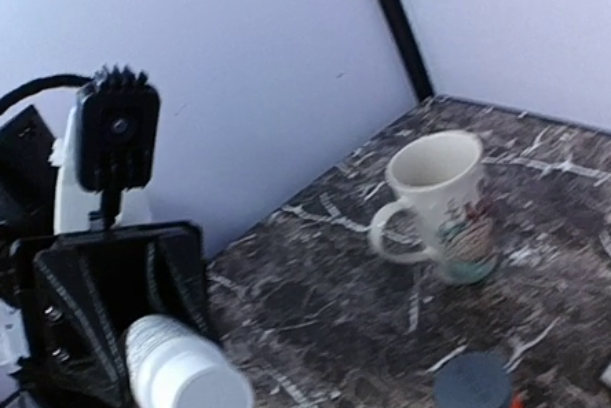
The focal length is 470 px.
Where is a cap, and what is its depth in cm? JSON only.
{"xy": [471, 386], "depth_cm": 27.4}
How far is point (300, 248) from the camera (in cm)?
65.5
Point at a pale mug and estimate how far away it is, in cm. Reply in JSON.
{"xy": [441, 207], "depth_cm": 41.3}
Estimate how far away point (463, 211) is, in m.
0.418
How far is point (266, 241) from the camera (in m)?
0.701
